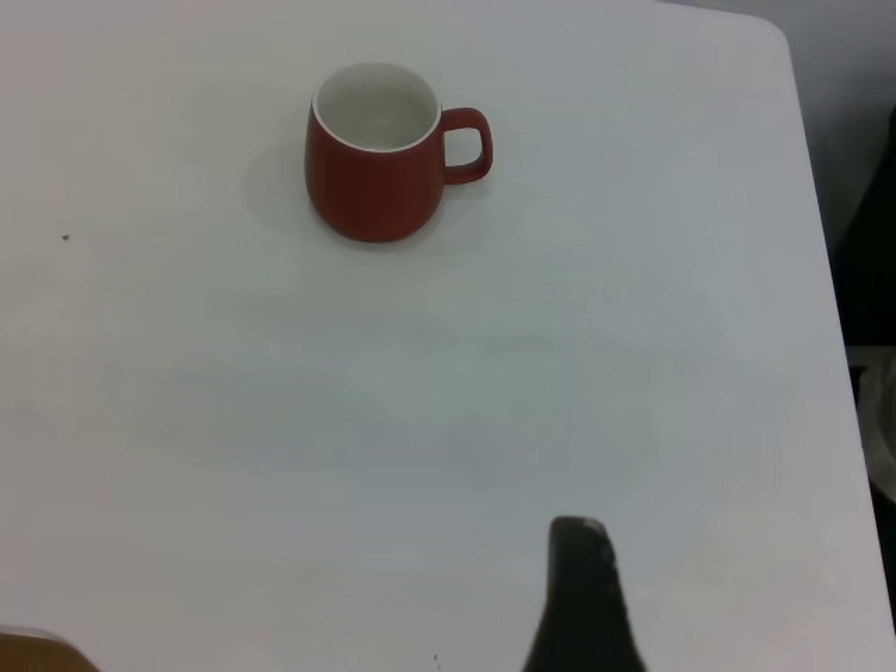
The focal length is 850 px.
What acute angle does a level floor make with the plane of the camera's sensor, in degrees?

31°

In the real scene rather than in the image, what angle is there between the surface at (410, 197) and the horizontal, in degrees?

86°

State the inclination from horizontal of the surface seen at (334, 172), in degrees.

84°

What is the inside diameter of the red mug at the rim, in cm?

7 centimetres

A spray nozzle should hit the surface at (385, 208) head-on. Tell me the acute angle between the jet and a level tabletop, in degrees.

6°

